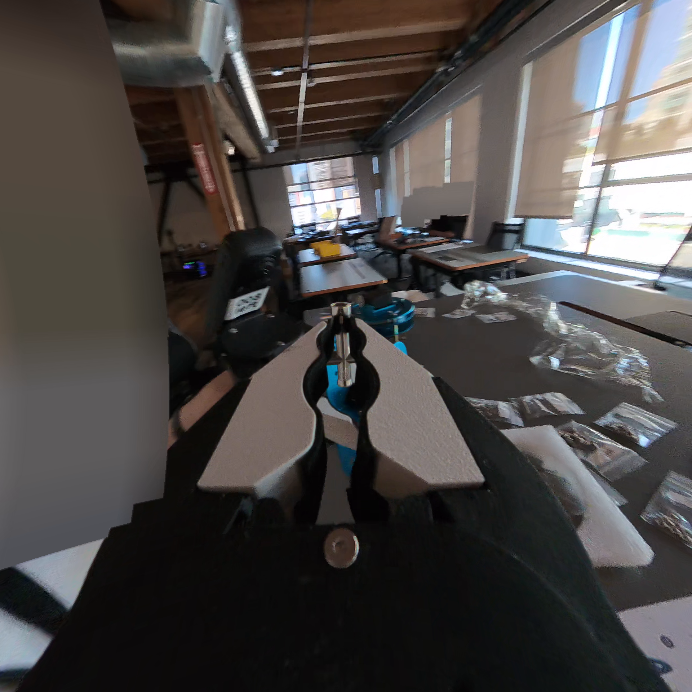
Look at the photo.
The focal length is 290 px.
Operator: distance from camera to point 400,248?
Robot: 402.1 cm
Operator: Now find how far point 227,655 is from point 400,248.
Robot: 429.0 cm
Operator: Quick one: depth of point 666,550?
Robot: 20.0 cm
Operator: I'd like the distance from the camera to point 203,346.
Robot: 355.0 cm
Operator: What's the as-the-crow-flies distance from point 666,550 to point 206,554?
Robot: 30.5 cm
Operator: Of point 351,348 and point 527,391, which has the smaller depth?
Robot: point 351,348
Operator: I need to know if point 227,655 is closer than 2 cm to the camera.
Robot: no
